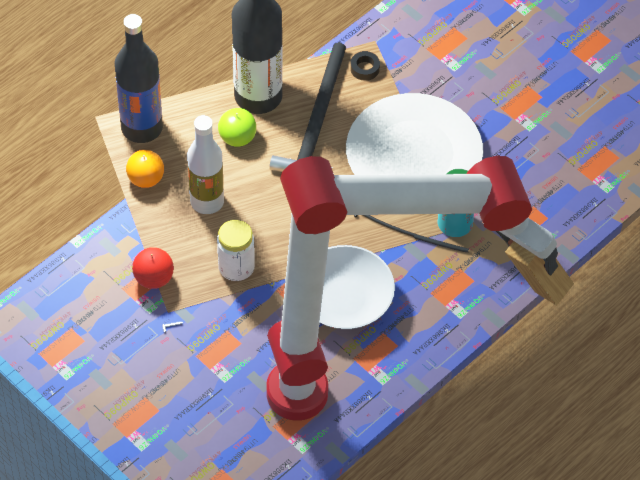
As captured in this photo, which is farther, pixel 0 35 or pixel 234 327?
pixel 0 35

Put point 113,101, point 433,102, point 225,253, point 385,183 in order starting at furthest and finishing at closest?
1. point 113,101
2. point 433,102
3. point 225,253
4. point 385,183

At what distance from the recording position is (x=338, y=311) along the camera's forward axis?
410.7 cm

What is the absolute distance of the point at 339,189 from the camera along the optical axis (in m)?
3.52

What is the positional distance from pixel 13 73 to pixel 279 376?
5.472 ft

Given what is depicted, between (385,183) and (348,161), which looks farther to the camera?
(348,161)

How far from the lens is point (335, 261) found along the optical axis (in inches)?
163.20

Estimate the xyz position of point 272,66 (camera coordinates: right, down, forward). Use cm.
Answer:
(-8.4, -30.6, 423.7)

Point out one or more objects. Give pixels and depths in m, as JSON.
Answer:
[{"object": "hammer", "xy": [317, 110], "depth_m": 4.314}, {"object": "bowl", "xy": [355, 287], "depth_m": 4.134}]

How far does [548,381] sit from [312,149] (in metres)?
0.96

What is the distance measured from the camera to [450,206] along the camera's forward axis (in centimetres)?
359.9

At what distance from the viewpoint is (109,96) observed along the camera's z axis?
211.00 inches

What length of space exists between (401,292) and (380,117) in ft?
1.20

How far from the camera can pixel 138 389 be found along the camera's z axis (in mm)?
4023

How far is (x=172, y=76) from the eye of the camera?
5.39 metres

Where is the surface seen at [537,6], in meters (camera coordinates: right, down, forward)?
(0.406, -0.436, 4.485)

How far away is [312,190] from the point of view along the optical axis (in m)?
3.50

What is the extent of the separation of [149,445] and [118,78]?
656mm
